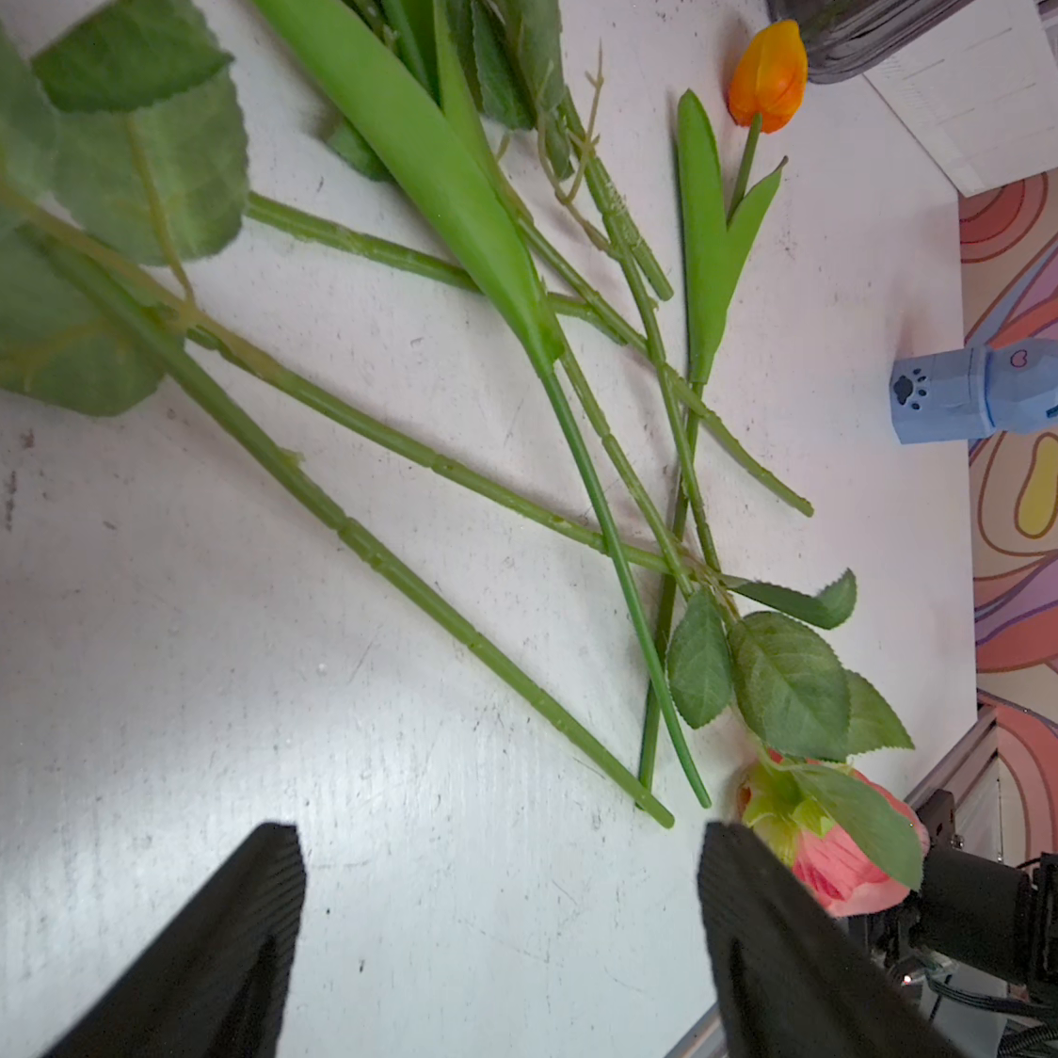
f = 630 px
### Which way, left or right, is the wrong direction to pan the camera to centre the orange bud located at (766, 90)?
a. left
b. right
a. left

### Of the right or left border of the picture, which does the orange bud sit away from?
a. left
b. right
a. left

